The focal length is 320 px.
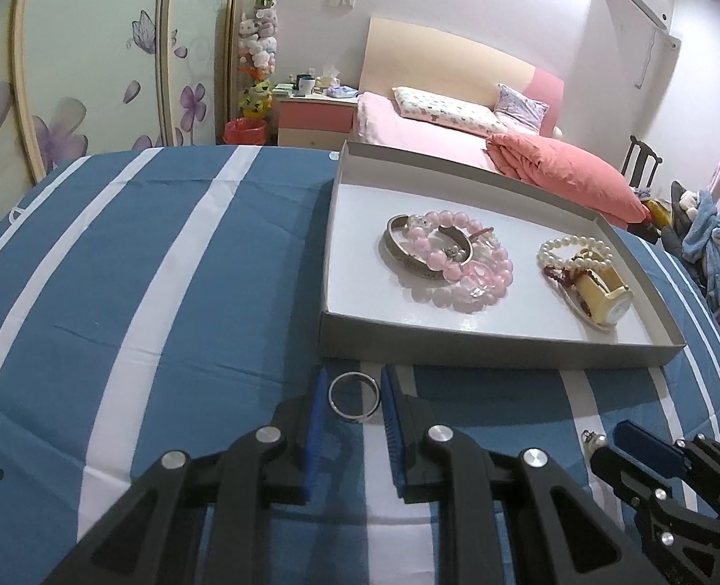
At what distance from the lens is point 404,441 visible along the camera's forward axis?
79 mm

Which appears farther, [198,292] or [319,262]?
[319,262]

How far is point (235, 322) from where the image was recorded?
0.160m

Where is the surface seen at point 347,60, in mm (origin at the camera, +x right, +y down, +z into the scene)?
(-71, -1502, 1629)

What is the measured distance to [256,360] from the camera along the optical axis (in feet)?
0.483

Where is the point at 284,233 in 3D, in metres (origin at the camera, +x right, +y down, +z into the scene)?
(-0.054, -0.042, 0.217)

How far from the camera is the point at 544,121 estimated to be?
5.883 feet

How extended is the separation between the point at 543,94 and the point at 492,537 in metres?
2.562

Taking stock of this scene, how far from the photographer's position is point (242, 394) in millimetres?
134

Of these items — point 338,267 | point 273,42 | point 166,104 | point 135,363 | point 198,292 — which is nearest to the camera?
point 135,363

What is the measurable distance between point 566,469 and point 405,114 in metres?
1.739

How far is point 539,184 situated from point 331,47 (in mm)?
1540

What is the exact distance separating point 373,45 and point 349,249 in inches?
78.63

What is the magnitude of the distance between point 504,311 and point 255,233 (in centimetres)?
18.2

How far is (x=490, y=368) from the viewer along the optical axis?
0.165 meters

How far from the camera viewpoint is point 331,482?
4.46 inches

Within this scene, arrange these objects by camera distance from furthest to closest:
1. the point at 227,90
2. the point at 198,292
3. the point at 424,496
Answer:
the point at 227,90 > the point at 198,292 > the point at 424,496

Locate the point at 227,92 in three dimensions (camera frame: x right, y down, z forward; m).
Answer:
(-0.872, -1.340, 1.648)

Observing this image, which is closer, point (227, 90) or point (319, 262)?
point (319, 262)

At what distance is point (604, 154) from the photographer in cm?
200.4

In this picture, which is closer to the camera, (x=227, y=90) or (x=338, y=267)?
(x=338, y=267)

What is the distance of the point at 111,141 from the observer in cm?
74.2

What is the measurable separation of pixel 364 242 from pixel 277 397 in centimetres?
12.7
